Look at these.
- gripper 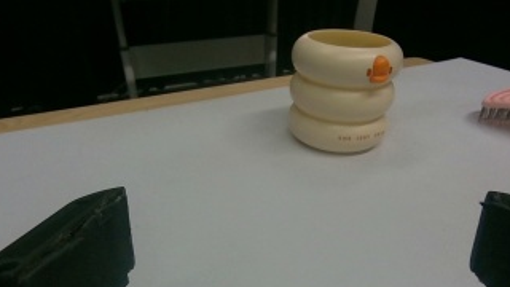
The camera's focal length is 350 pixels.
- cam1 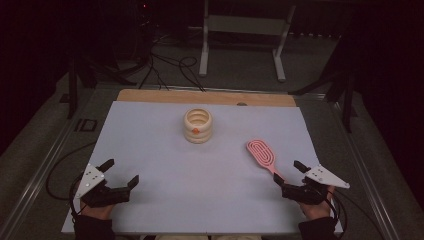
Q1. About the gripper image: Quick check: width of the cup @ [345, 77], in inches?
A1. Approx. 3.8 inches.

